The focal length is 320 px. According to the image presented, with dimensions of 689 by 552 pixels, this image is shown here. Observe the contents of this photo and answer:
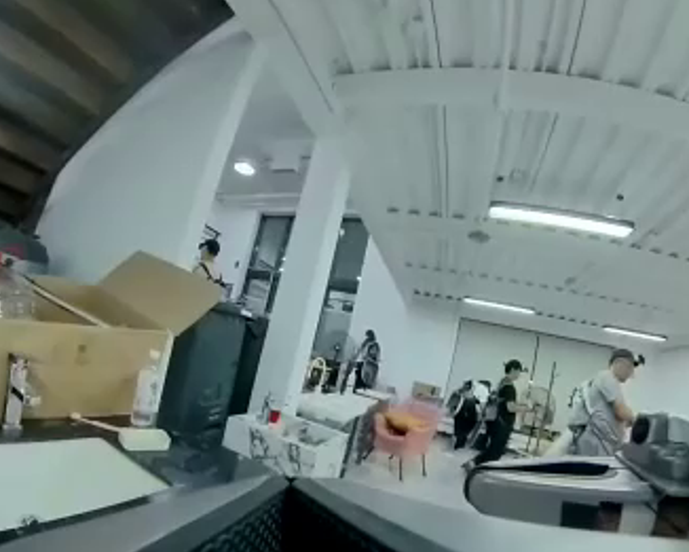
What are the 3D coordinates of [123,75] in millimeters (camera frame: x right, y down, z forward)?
(-1188, -1187, 1417)

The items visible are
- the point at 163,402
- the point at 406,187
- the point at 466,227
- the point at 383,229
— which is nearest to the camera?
the point at 163,402

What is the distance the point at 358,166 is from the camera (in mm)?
2777

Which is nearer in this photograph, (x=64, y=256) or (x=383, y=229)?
(x=64, y=256)

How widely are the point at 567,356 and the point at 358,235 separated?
387.6 cm

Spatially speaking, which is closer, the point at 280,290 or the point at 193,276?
the point at 193,276

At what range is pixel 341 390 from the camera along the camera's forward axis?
347.3 centimetres

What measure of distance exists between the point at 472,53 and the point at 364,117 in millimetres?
912

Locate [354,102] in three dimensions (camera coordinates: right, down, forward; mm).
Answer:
(81, -1122, 1979)

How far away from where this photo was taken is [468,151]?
2.467m

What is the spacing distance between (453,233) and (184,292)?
345.5 cm

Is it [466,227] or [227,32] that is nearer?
[227,32]

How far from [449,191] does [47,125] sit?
10.669 feet

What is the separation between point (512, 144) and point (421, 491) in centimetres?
316.7

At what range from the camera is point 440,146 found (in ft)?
8.186

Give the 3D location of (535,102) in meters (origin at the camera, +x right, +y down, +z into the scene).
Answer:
(1.046, -0.952, 1.561)

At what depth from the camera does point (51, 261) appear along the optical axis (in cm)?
158.7

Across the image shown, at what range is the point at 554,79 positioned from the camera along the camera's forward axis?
152.5cm

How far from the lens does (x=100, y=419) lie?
0.673m

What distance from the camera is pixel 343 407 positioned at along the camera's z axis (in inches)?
103.88

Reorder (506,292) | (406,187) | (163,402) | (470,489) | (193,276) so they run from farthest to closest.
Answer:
(506,292) > (406,187) > (163,402) > (193,276) > (470,489)

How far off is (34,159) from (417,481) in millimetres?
4369

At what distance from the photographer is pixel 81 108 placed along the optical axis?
1.417 m
